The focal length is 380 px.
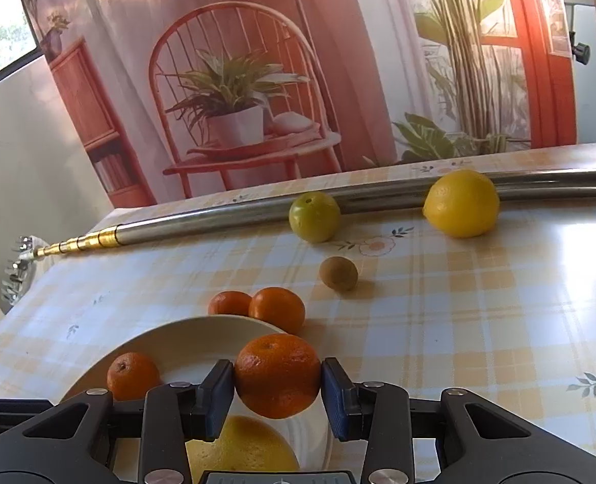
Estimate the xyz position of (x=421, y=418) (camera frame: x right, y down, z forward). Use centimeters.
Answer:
(3.0, 4.1, 8.1)

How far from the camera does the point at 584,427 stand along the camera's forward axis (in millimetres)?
134

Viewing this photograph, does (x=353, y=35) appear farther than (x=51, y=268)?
Yes

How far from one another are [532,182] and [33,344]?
0.55 m

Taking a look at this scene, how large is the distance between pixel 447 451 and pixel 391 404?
0.02m

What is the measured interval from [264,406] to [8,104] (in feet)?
4.66

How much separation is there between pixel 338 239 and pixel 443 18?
50.9 centimetres

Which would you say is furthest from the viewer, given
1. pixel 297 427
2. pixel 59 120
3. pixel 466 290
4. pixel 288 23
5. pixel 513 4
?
pixel 59 120

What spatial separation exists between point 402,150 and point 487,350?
0.61 metres

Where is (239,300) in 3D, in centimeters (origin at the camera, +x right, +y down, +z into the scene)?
(-4.1, 4.1, 26.4)

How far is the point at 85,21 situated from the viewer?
0.73 m

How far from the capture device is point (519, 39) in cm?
53.2

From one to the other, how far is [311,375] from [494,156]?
417 mm

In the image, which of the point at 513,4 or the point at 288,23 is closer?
the point at 513,4

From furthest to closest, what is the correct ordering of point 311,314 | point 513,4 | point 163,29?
point 163,29, point 513,4, point 311,314

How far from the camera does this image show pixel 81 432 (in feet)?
0.20

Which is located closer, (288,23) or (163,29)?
(288,23)

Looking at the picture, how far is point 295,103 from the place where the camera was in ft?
2.48

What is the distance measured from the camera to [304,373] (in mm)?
120

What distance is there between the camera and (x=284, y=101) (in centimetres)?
76.2

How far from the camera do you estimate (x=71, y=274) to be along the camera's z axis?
0.47 metres

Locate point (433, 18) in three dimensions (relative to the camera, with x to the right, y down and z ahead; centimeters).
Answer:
(24.6, -40.8, 57.3)

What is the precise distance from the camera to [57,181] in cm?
116.2
